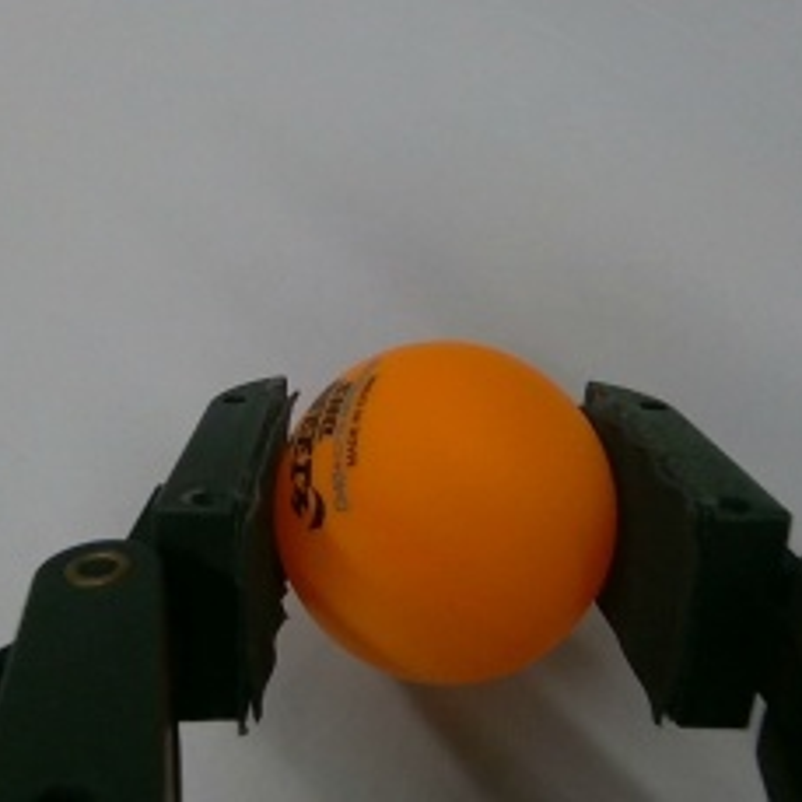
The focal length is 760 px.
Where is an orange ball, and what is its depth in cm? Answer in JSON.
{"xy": [446, 509], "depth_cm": 6.1}
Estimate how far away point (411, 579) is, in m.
0.064
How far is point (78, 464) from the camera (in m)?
0.134
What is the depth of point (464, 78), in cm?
17.2
